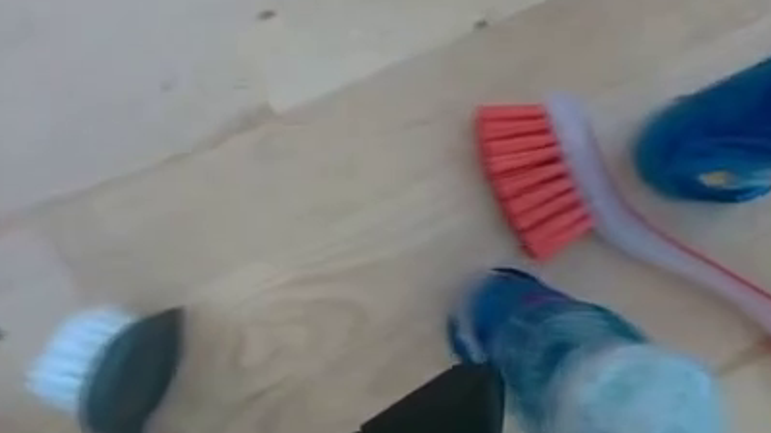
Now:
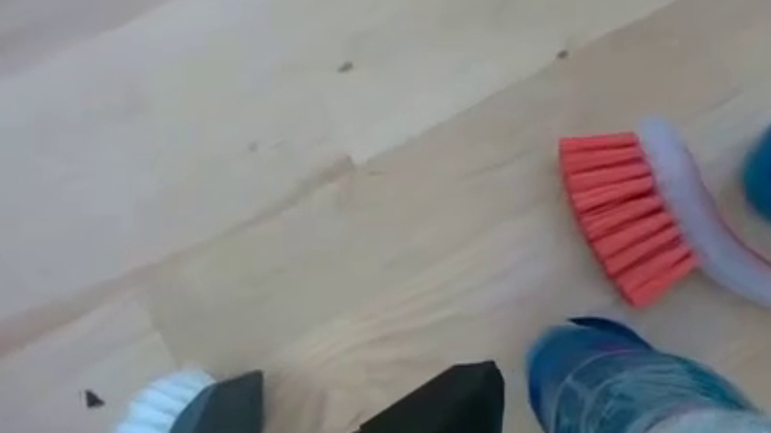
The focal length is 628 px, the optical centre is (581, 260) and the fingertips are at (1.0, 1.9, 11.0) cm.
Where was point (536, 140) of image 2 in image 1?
[454, 103]
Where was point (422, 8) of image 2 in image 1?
out of view
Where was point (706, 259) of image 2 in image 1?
[601, 221]
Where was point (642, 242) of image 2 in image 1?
[547, 203]
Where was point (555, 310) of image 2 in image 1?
[467, 258]
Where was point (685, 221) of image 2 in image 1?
[584, 187]
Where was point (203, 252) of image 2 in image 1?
[113, 189]
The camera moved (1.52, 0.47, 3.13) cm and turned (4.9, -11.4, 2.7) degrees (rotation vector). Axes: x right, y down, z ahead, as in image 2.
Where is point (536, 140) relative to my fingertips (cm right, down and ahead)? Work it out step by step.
In image 1: (454, 103)
Lens distortion: small
With the camera's turn undone = (454, 103) rotated by (-4.9, 11.4, -2.7) degrees = (576, 165)
Disparity in x = 576 - 536 = 40 px
Pixels from centre = 576 - 581 = -5 px
Depth = (focal length * move right - pixels from centre * move ahead) / disparity = (628 * 1.52 - (-5) * 3.13) / 40 = (954.56 - (-15.65)) / 40 = 970.21 / 40 = 24.3 cm
Right of the camera = (x - centre x) * depth / focal length = (536 - 581) * 24.3 / 628 = -1.7 cm
Down from the camera = (y - centre y) * depth / focal length = (140 - 260) * 24.3 / 628 = -4.6 cm
Offset = (right, down, depth) - fingertips = (-1.7, -4.6, 24.3) - (1.0, 1.9, 11.0) = (-2.7, -6.5, 13.3) cm
Between the fingers? no
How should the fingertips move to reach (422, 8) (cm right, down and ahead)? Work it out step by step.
In image 1: out of view, so can't triangulate
Depth by eye ~ 24.6 cm
Right of the camera = (x - centre x) * depth / focal length = (422 - 581) * 24.6 / 628 = -6.2 cm
Down from the camera = (y - centre y) * depth / focal length = (8 - 260) * 24.6 / 628 = -9.9 cm
Offset = (right, down, depth) - fingertips = (-6.2, -9.9, 24.6) - (1.0, 1.9, 11.0) = (-7.2, -11.8, 13.6) cm
Between the fingers? no
